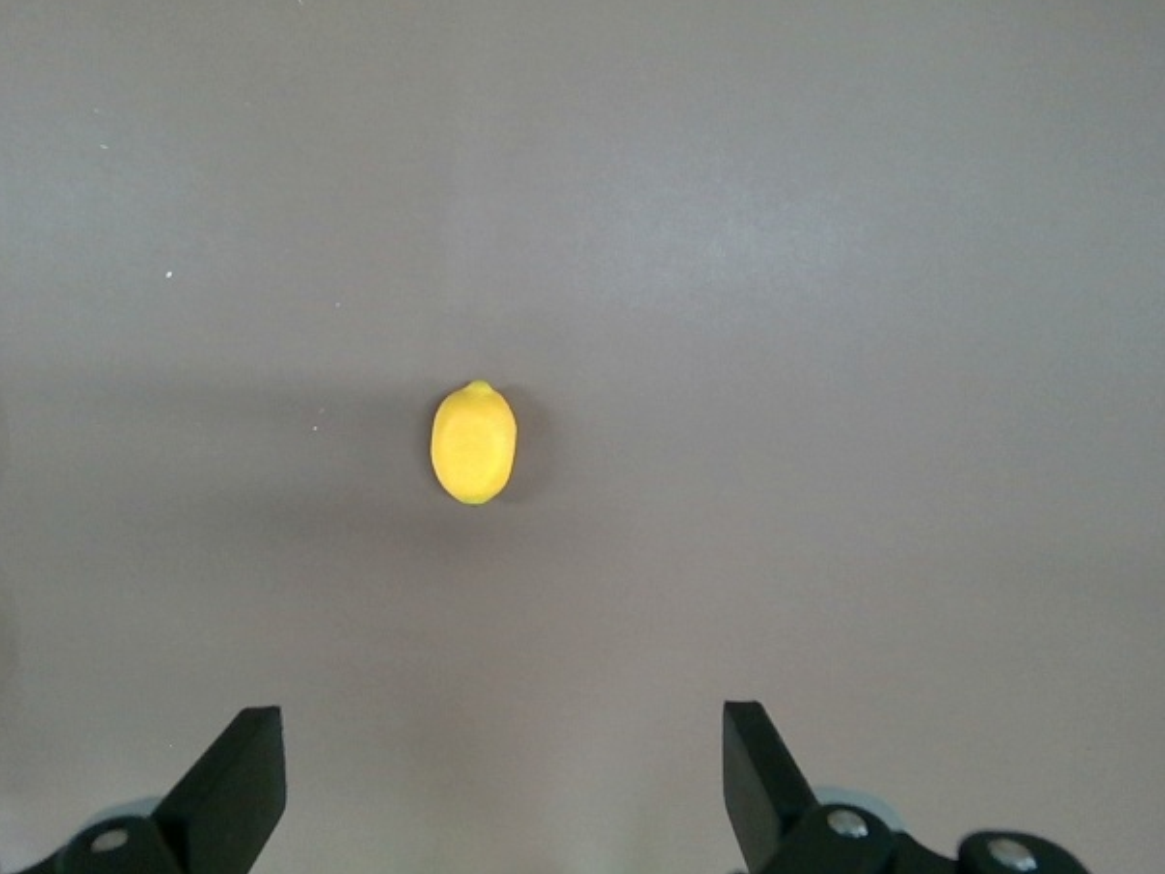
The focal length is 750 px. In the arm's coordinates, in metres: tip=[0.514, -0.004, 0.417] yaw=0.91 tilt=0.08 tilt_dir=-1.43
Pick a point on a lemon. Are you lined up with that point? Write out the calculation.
Lemon: pixel (473, 427)
Spot straight below the gripper: (562, 429)
Gap right in the picture ≈ -0.061 m
Gap up in the picture ≈ 0.010 m
Picture right, in the arm's axes = (cos(yaw), sin(yaw)) = (cos(0.91), sin(0.91)) = (0.614, 0.790)
Picture up, in the arm's axes = (-sin(yaw), cos(yaw)) = (-0.790, 0.614)
Move = gap right × picture right + gap up × picture up = -0.061 × (0.614, 0.790) + 0.010 × (-0.790, 0.614) = (-0.045, -0.042) m
New position = tip + move = (0.514, -0.004) + (-0.045, -0.042) = (0.469, -0.046) m
Distance to move = √((-0.045)² + (-0.042)²) = 0.062 m
Lined up (within 0.02 m)? 0.062 ≥ 0.02, so no
